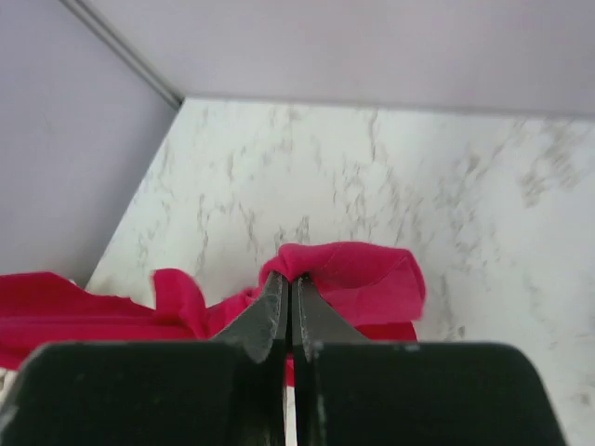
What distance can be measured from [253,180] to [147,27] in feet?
1.141

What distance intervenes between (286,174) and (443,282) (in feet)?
1.053

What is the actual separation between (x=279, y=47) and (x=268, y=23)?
0.047 m

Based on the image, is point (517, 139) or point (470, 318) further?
point (517, 139)

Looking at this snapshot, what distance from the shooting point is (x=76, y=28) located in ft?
2.245

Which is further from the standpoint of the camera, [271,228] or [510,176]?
[271,228]

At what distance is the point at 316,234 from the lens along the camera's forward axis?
58.0cm

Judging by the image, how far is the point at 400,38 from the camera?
47.7 centimetres

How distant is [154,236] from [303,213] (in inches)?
12.80

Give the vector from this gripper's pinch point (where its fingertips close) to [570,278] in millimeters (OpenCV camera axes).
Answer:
(322, 43, 270)

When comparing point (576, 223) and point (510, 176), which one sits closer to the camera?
point (576, 223)

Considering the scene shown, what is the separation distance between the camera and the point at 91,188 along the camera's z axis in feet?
2.545

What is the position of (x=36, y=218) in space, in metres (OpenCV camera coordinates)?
(-0.505, -0.010, 0.700)

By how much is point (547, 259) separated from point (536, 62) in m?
0.238

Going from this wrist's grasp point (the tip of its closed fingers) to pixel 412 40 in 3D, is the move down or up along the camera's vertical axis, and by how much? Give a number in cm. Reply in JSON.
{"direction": "up", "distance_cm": 26.2}

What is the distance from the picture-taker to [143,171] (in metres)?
0.871

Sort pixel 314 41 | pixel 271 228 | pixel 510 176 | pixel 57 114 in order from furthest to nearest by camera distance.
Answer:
pixel 57 114
pixel 271 228
pixel 314 41
pixel 510 176

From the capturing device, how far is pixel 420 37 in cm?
46.3

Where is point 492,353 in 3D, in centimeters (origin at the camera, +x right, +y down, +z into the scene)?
(1.8, 1.2, 3.3)

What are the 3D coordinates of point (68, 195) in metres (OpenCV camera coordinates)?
(-0.467, -0.058, 0.739)

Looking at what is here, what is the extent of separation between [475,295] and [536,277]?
0.238 ft

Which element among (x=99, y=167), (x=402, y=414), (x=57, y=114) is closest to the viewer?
(x=402, y=414)

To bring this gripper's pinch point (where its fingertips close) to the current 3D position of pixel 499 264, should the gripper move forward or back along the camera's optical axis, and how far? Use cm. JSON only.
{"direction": "forward", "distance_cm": 30.6}

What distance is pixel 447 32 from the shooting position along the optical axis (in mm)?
443

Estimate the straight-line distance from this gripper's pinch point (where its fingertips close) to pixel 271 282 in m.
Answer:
0.026

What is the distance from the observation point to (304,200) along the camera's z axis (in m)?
0.614

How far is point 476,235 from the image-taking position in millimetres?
480
